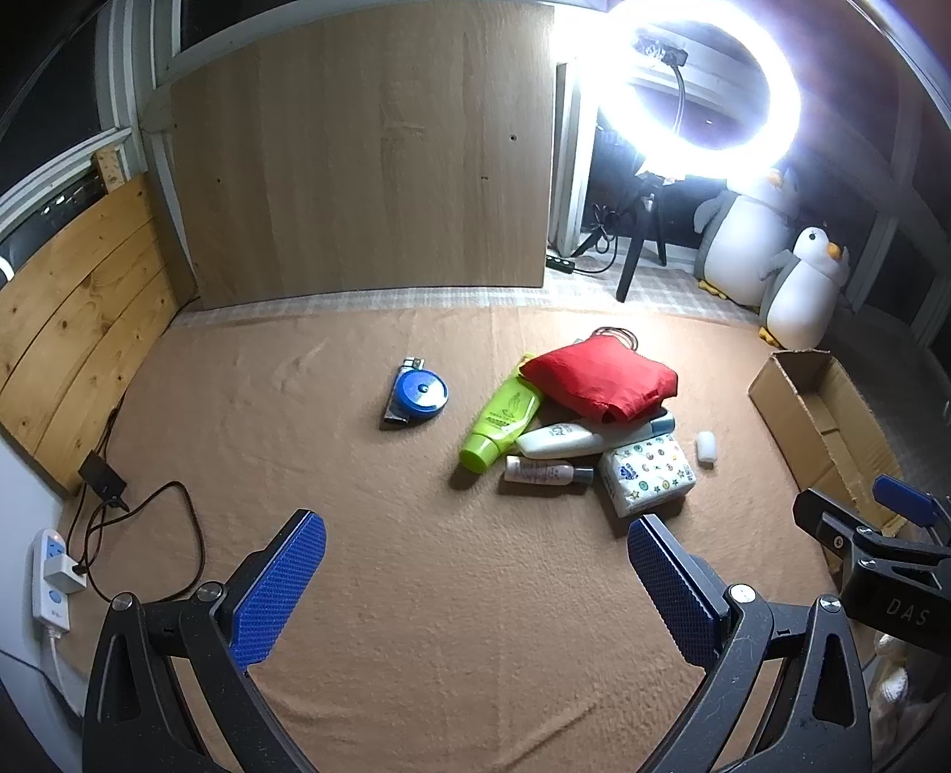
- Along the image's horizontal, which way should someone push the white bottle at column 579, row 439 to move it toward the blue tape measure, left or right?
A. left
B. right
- A. left
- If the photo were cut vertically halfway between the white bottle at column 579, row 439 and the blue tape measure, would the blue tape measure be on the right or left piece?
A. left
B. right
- A. left
